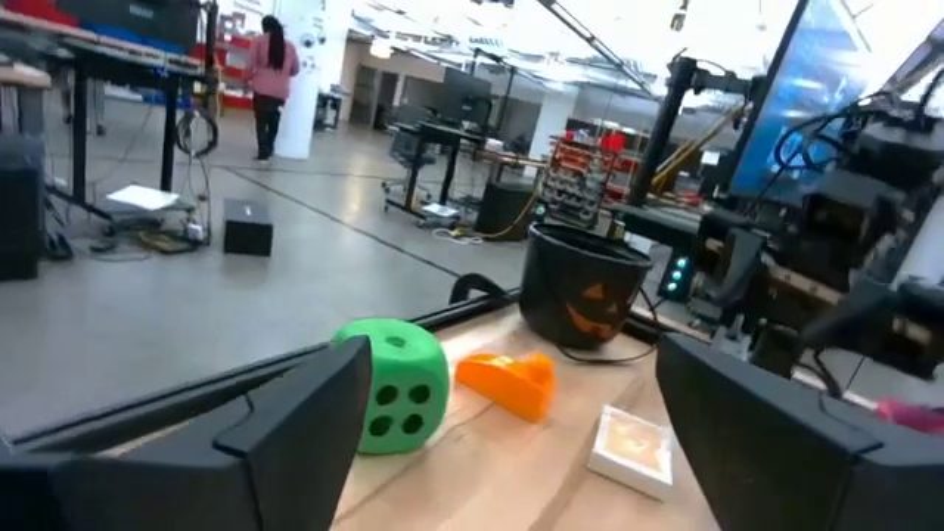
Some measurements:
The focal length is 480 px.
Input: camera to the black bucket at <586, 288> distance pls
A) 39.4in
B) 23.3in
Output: B)
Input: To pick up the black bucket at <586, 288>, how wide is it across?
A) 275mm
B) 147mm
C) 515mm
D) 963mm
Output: B)
